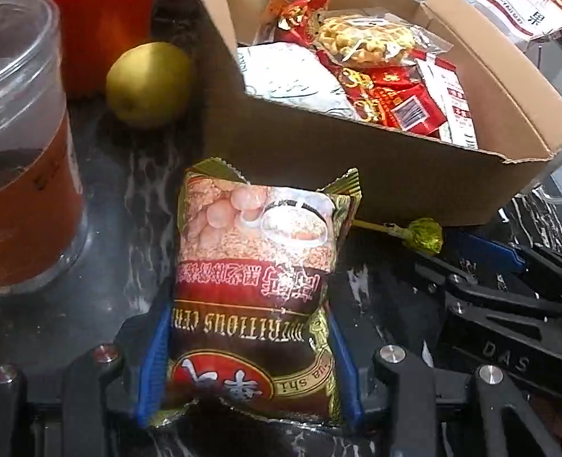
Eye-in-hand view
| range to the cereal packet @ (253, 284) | 92 mm. |
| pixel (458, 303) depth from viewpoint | 128 mm. |
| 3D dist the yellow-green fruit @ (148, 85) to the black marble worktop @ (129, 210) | 70 mm. |
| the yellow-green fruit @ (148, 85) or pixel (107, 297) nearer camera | Pixel (107, 297). |
